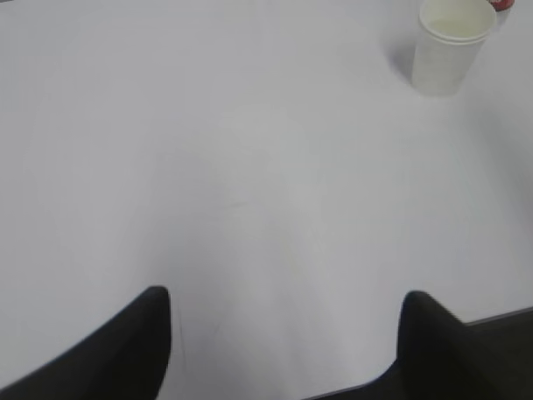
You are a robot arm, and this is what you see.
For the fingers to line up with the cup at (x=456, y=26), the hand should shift 16 cm right.
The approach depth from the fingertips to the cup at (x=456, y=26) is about 34 cm.
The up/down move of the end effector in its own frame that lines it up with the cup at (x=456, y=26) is 8 cm up.
